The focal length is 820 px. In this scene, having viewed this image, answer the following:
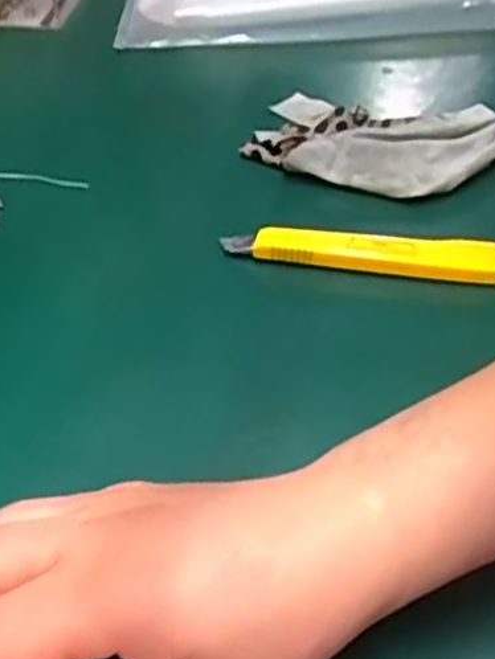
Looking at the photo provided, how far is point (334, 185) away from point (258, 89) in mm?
122

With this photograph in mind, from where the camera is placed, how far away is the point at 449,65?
1.783 feet

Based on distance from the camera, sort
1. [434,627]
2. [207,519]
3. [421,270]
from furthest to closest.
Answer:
[421,270] → [434,627] → [207,519]

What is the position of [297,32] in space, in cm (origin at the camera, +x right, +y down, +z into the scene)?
(3.2, -19.3, 56.1)

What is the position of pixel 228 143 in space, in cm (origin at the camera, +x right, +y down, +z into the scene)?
(-1.1, -10.5, 48.1)

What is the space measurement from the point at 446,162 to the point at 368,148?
0.131 ft

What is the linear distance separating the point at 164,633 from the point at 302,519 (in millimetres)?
51

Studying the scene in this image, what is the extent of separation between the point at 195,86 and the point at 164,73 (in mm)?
24

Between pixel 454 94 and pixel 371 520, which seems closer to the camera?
pixel 371 520

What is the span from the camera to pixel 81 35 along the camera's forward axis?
58.0 centimetres

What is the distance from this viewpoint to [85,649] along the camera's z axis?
19.6 centimetres

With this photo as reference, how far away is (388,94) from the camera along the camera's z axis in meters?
0.53

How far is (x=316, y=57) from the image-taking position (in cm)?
54.9

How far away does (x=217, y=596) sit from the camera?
0.671ft

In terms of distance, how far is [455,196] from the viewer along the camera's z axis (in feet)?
1.38

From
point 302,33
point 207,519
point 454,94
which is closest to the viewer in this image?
point 207,519

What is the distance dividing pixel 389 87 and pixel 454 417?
325 millimetres

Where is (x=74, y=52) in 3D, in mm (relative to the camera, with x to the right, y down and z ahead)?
(-116, -184, 565)

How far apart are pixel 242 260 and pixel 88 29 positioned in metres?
0.27

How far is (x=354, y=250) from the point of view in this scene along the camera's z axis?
1.271 ft

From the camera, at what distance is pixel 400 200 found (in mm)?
427

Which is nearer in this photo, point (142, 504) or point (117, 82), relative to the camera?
point (142, 504)

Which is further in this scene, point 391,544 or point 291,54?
point 291,54
